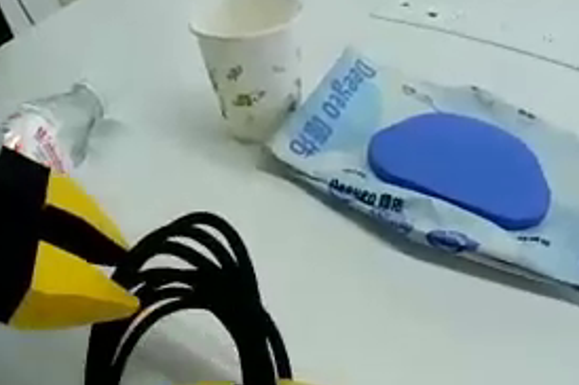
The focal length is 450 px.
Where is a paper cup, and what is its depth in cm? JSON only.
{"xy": [248, 41], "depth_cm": 23.2}
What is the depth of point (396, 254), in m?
0.212
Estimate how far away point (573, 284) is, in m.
0.165
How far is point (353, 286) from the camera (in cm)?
20.4
